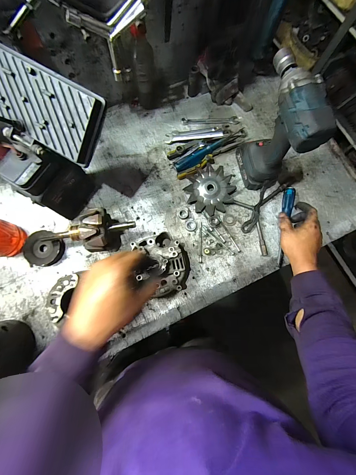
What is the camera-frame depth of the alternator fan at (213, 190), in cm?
51.7
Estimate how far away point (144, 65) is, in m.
0.48
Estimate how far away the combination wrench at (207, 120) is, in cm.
57.8
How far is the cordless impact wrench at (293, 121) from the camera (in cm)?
43.9
